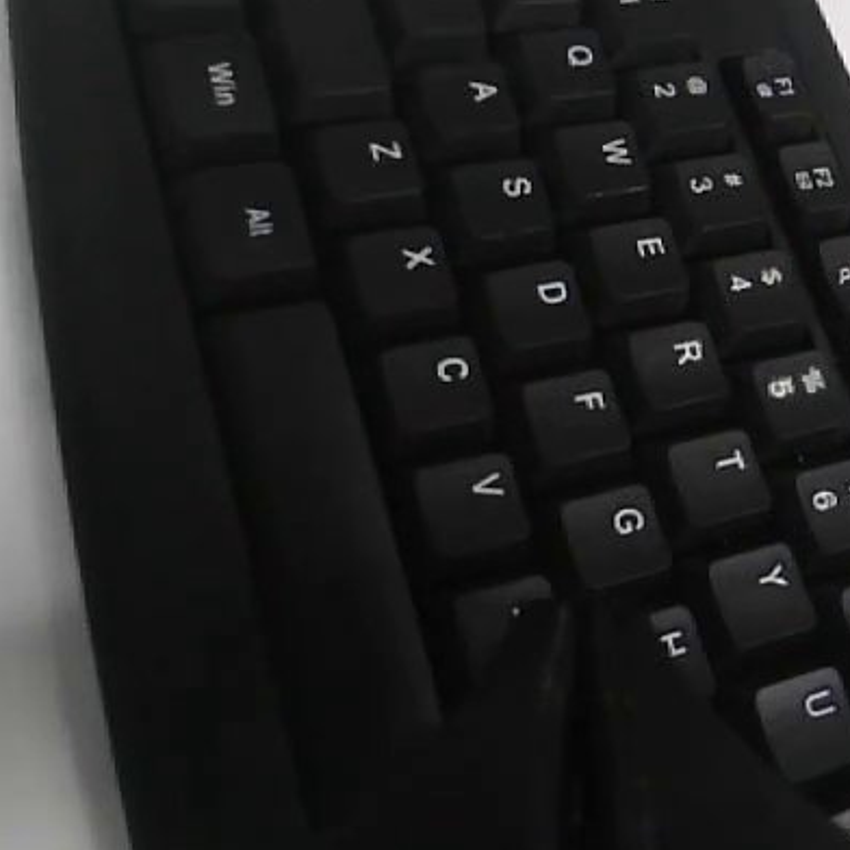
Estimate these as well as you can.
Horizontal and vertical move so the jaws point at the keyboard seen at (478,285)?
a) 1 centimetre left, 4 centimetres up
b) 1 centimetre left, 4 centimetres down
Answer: a)
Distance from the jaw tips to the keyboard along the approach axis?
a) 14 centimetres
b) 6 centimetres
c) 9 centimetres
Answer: b)
